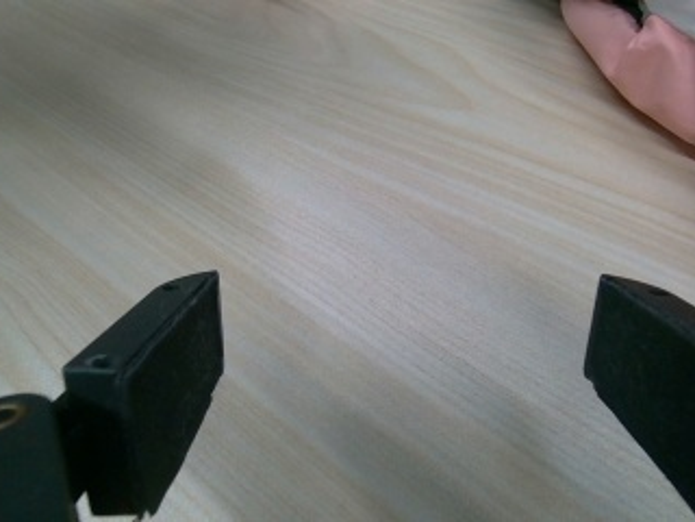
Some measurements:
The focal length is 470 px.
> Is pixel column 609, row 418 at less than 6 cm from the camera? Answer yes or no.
No.
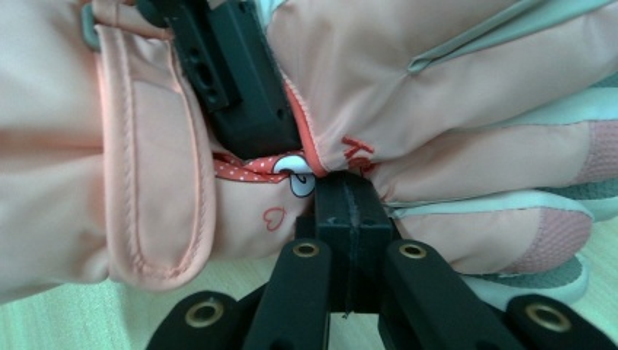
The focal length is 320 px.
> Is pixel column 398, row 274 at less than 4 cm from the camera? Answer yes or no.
No.
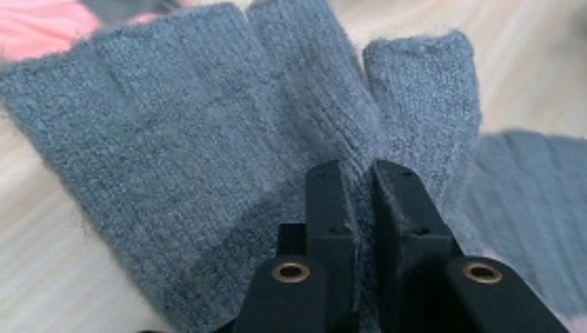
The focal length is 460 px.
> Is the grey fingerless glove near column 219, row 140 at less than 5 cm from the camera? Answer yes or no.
No.
